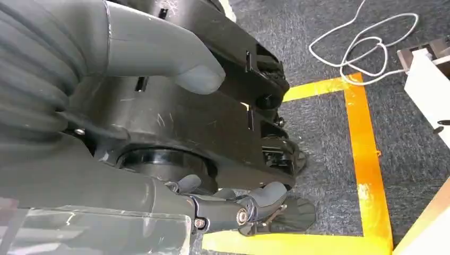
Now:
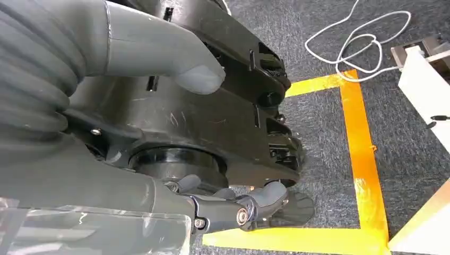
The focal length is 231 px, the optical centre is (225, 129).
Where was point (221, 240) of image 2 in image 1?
[220, 245]
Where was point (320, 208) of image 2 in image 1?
[322, 214]
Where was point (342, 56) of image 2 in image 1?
[346, 59]
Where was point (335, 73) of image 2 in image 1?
[339, 76]
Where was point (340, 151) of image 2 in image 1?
[344, 156]
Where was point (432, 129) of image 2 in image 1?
[439, 134]
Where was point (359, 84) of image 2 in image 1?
[364, 87]
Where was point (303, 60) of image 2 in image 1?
[307, 63]
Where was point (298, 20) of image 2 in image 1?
[302, 23]
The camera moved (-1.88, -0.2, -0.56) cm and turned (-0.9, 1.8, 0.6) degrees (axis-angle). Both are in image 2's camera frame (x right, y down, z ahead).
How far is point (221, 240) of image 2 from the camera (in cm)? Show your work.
Same point in image 1: (220, 245)
Lens distortion: small
Without the rotation = (220, 245) rotated by (0.9, -1.8, -0.6) degrees = (214, 241)
Parallax in x = 214 - 221 = -7 px, too small to triangulate
Depth ≈ 71.1 cm
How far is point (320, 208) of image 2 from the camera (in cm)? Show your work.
Same point in image 1: (322, 214)
Lens distortion: small
Without the rotation = (322, 214) rotated by (0.9, -1.8, -0.6) degrees = (314, 208)
Parallax in x = 314 - 320 = -6 px, too small to triangulate
Depth ≈ 63.4 cm
